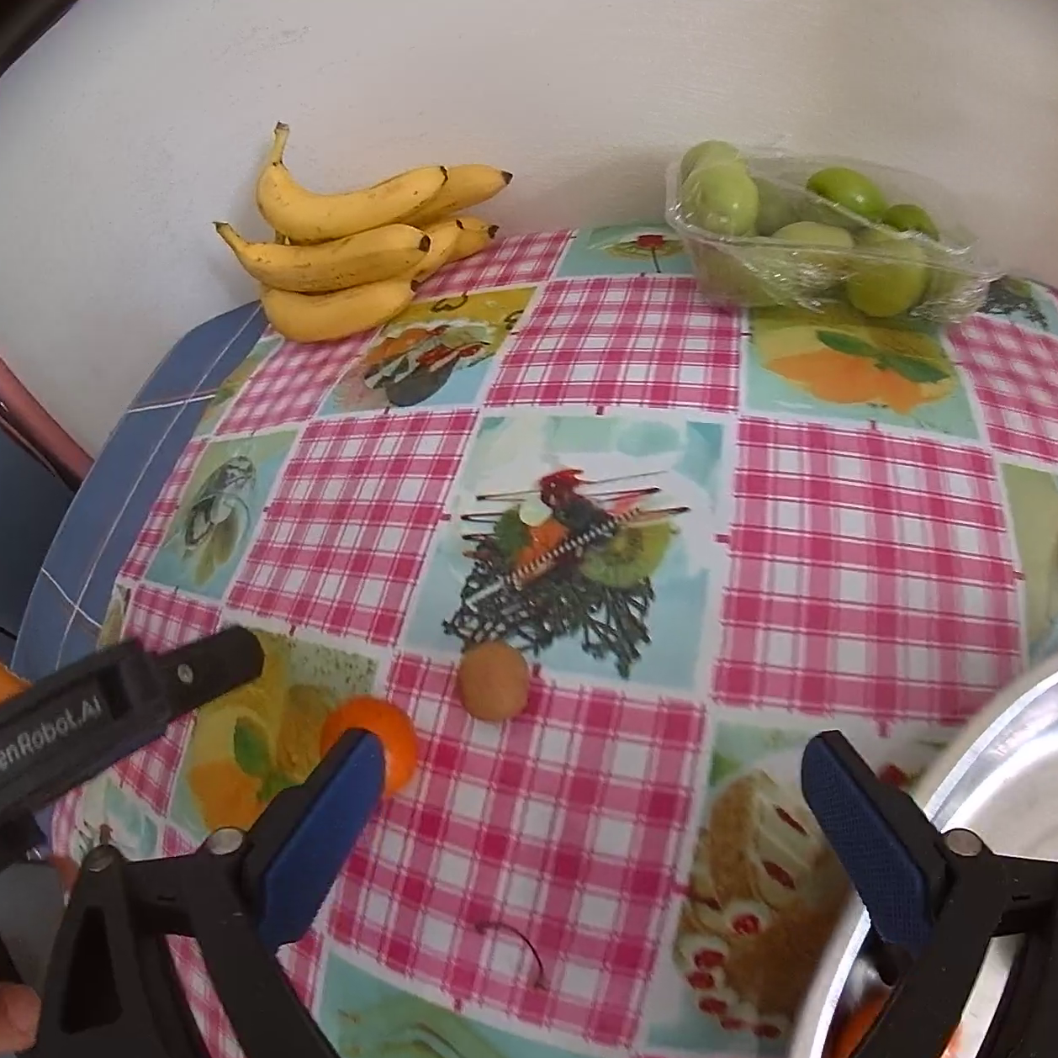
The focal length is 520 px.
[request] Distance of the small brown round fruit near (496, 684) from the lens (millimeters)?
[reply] approximately 164 mm
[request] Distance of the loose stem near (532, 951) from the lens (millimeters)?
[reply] approximately 140 mm
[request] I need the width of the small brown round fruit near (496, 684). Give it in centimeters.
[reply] approximately 2.5 cm
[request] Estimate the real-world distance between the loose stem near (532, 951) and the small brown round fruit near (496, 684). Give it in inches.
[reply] approximately 3.7 in
